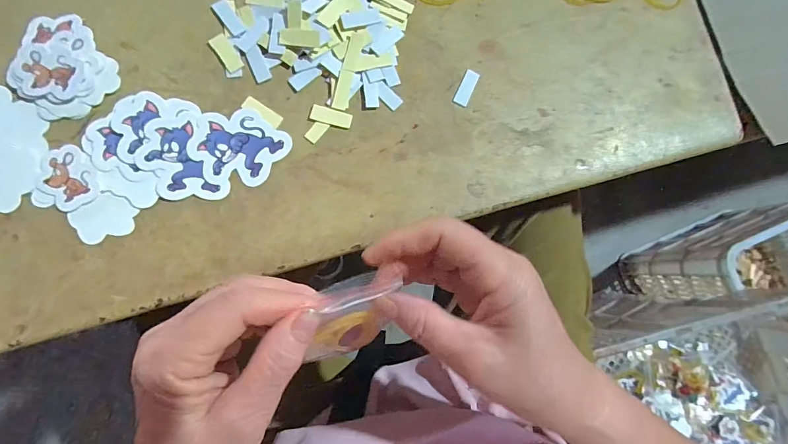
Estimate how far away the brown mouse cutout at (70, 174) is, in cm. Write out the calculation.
Opposite edges: (32, 191), (101, 191)
Real span ≈ 4.4 cm
Apparent span = 101 - 32 = 69 px
Focal length ≈ 390 px
Distance from the camera = focal length * real span / apparent span = 390 * 4.4 / 69 = 24.9 cm
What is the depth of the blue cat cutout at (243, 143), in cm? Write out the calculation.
Opposite edges: (207, 121), (272, 166)
Real span ≈ 5.3 cm
Apparent span = sqrt((272 - 207)^2 + (166 - 121)^2) = 79 px
Distance from the camera = focal length * real span / apparent span = 390 * 5.3 / 79 = 26.2 cm
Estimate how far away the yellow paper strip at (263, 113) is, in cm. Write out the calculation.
Opposite edges: (244, 100), (281, 123)
Real span ≈ 3.0 cm
Apparent span = sqrt((281 - 244)^2 + (123 - 100)^2) = 44 px
Distance from the camera = focal length * real span / apparent span = 390 * 3.0 / 44 = 26.6 cm
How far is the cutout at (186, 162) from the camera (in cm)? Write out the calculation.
Opposite edges: (184, 124), (215, 193)
Real span ≈ 5.0 cm
Apparent span = sqrt((215 - 184)^2 + (193 - 124)^2) = 76 px
Distance from the camera = focal length * real span / apparent span = 390 * 5.0 / 76 = 25.7 cm
